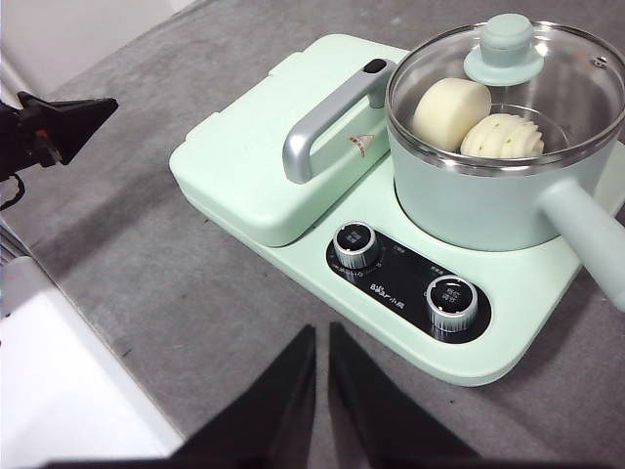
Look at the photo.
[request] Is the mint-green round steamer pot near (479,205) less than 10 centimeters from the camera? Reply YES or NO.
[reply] NO
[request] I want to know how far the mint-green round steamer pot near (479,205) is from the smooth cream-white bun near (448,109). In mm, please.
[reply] approx 82 millimeters
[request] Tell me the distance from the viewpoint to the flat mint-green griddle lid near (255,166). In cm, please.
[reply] 38.7 centimeters or so.
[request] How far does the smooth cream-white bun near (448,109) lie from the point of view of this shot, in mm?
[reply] I'd estimate 326 millimeters.
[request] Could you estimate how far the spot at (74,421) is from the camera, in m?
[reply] About 0.372 meters from the camera.
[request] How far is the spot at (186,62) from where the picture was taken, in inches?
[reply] I'd say 28.4 inches.
